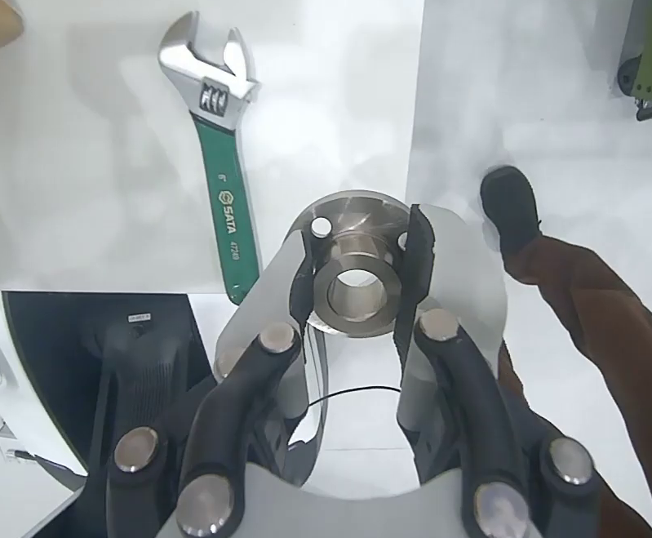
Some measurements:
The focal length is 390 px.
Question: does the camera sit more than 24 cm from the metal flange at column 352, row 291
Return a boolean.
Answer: False

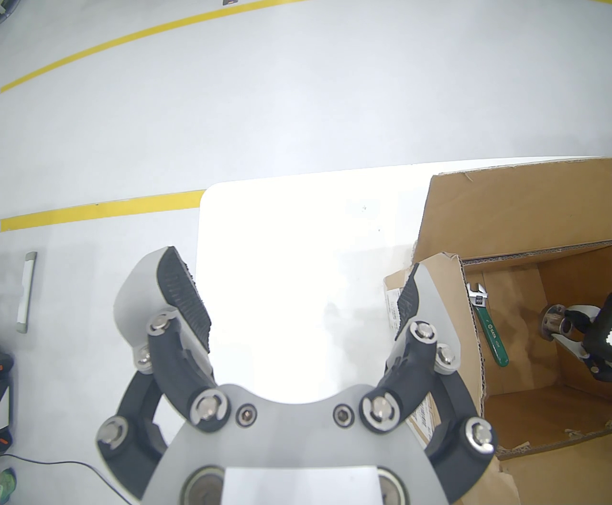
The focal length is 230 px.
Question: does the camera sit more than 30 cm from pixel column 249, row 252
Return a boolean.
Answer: True

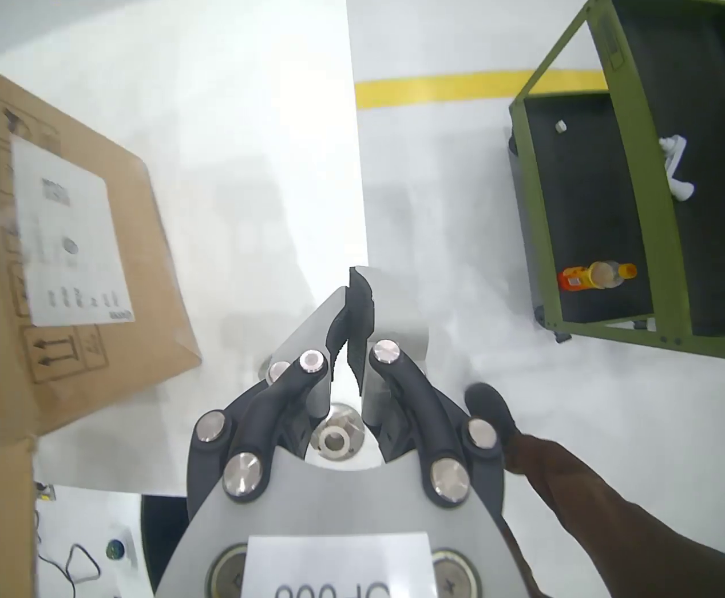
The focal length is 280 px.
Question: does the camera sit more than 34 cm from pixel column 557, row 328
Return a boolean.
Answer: True

